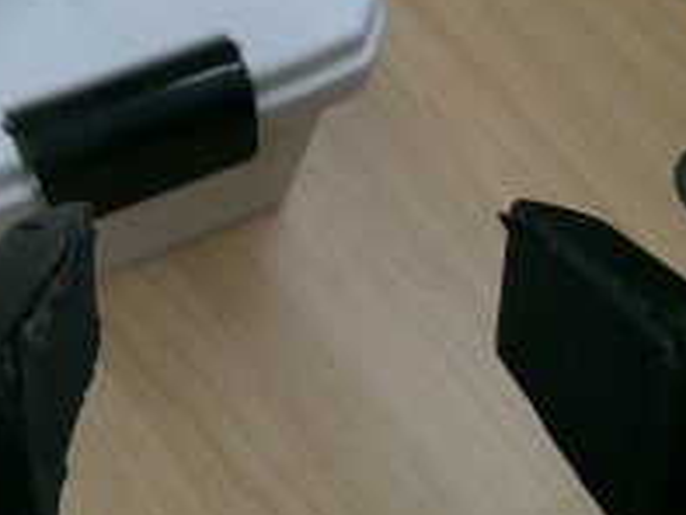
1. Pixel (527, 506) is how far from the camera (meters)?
0.342 m
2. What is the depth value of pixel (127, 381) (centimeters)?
32.2 cm
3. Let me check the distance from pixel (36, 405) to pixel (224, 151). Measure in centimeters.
16.1 cm
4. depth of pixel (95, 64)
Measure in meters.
0.207 m
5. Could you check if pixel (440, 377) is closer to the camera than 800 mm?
Yes
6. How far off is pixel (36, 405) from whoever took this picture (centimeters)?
7.0 cm
